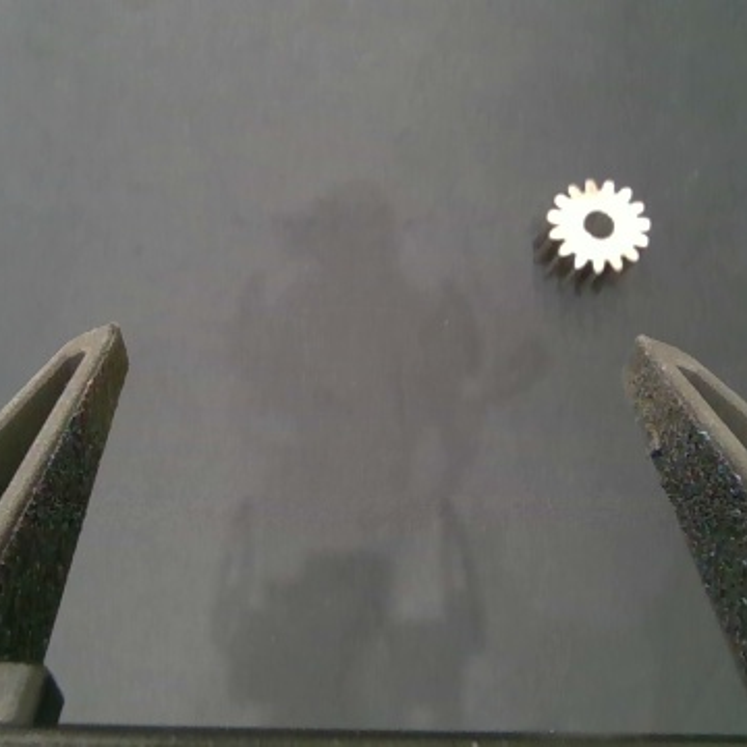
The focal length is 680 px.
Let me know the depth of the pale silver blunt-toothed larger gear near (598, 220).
34.4 cm
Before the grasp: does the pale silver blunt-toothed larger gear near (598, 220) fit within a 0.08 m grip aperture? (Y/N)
Y
